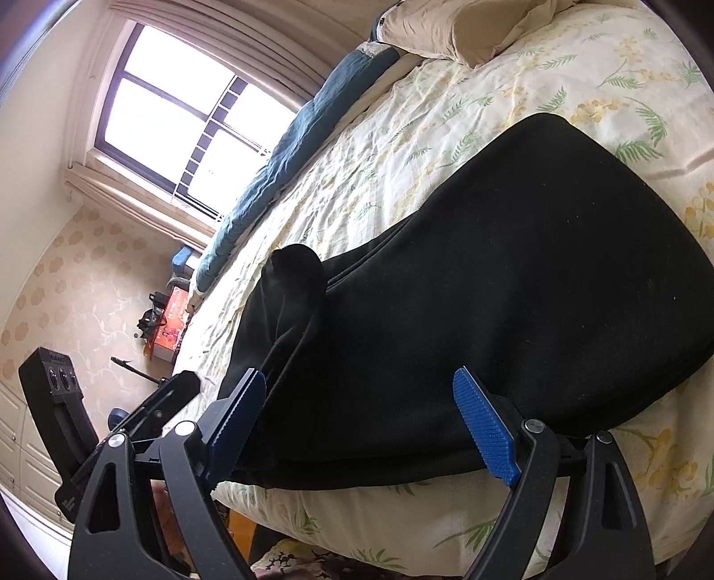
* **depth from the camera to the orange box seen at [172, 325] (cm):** 164
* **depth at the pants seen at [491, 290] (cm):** 11
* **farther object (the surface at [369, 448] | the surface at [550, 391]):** surface at [369, 448]
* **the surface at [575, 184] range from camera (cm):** 8
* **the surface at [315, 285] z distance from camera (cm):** 18
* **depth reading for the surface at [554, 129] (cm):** 9
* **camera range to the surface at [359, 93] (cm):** 56
